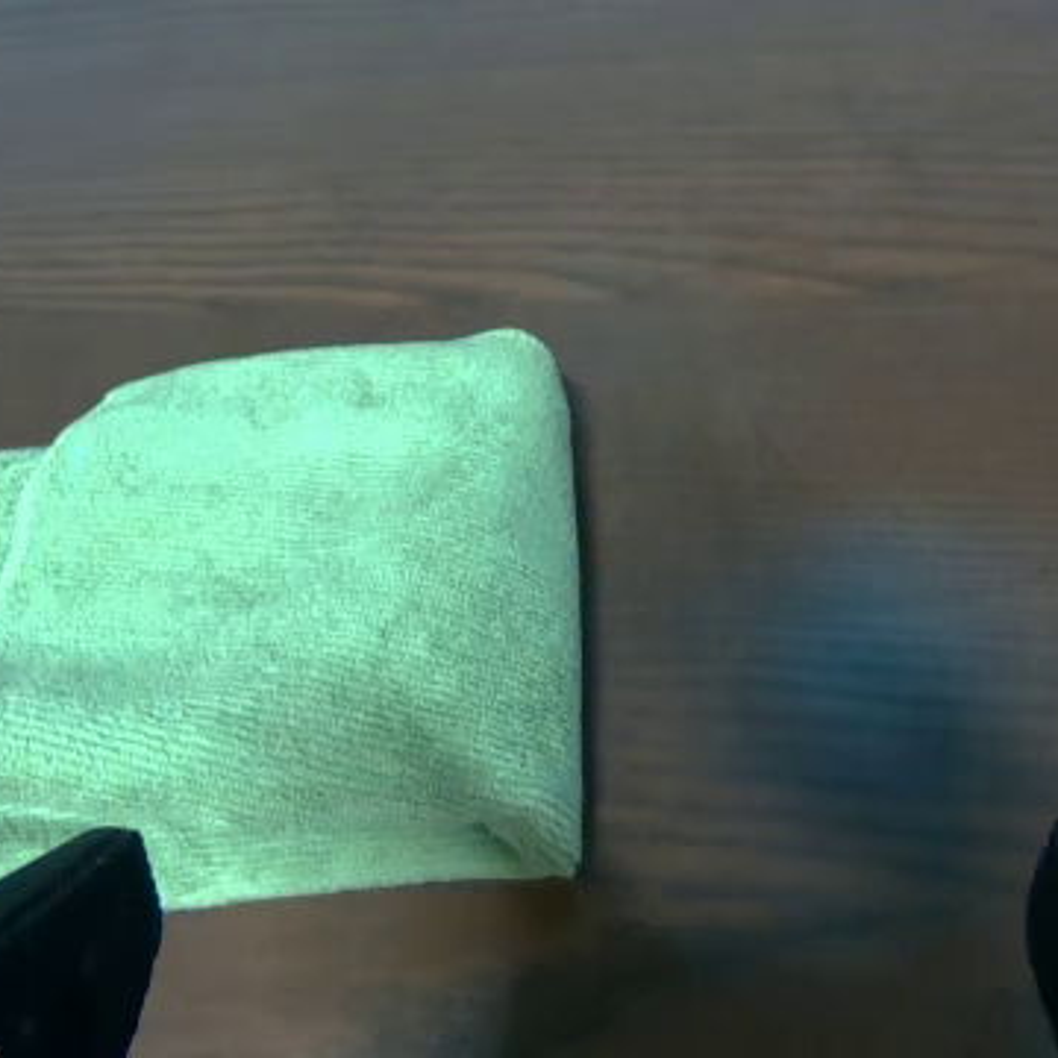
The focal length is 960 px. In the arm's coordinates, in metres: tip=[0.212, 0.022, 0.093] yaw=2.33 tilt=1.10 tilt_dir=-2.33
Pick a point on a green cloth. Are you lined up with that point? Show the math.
Green cloth: pixel (236, 621)
Where the gripper would land if it went straight down: (618, 1037)
Offset right in the picture ~ -0.074 m
Offset up in the picture ~ 0.070 m
Picture right, in the arm's axes = (cos(yaw), sin(yaw)) = (cos(2.33), sin(2.33)) = (-0.688, 0.725)
Picture up, in the arm's axes = (-sin(yaw), cos(yaw)) = (-0.725, -0.688)
Move = offset right * picture right + offset up * picture up = -0.074 * (-0.688, 0.725) + 0.070 * (-0.725, -0.688) = (0.000, -0.102) m
Goal = tip + move = (0.212, 0.022) + (0.000, -0.102) = (0.212, -0.080) m
Distance to move = sqrt(0.000**2 + (-0.102)**2) = 0.102 m
Lined up (within 0.02 m)? 0.102 >= 0.02, so no
